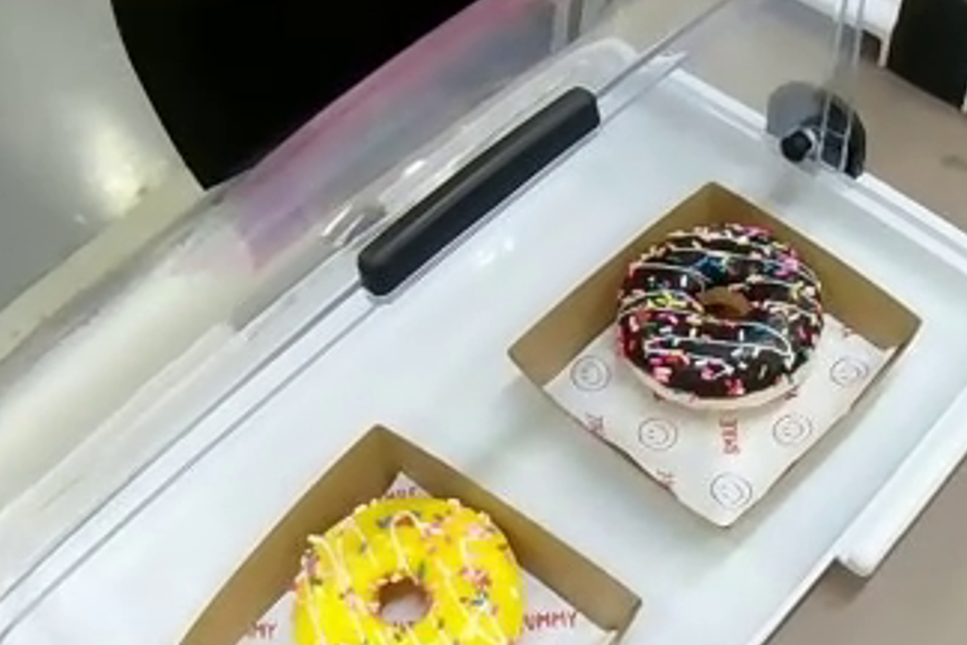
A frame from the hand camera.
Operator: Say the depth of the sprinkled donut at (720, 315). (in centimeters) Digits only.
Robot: 47.6
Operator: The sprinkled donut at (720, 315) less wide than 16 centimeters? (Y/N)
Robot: Y.
